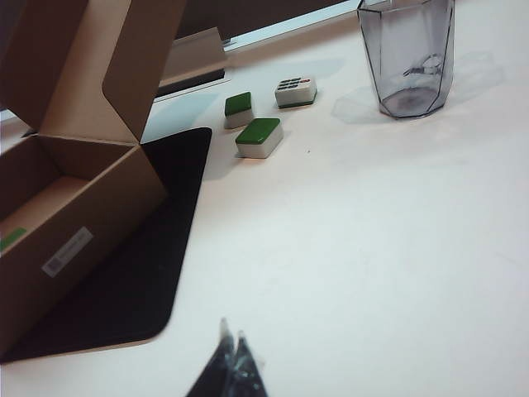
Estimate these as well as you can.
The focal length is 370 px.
To grab the small white label seen at (83, 236), do I steer left or right?
A) left B) right
-> A
Q: how far are the fingertips from the box seen at (83, 61)?
A) 102 cm B) 67 cm C) 44 cm
-> C
What's the approach-axis offset to the small white label seen at (83, 236) from the fingertips?
A) 26 cm B) 39 cm C) 17 cm
-> C
